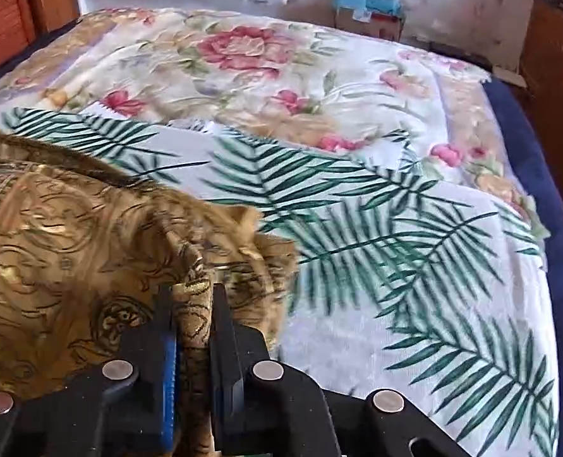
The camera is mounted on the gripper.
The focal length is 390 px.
Query: Where along the depth axis is the point at 392,364, counting from the camera?
Result: 0.175 m
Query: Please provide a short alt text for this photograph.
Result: A black gripper holds patterned cloth above a bed with leaf and floral prints.
Query: depth from camera for the gold garment at 42,244
Result: 0.134 m
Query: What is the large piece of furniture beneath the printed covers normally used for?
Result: Sleeping or resting
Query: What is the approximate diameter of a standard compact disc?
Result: A standard compact disc is approximately 12 centimetres in diameter.
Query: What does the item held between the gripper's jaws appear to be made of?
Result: Woven fabric
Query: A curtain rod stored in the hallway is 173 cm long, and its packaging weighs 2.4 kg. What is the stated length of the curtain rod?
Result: 173 cm
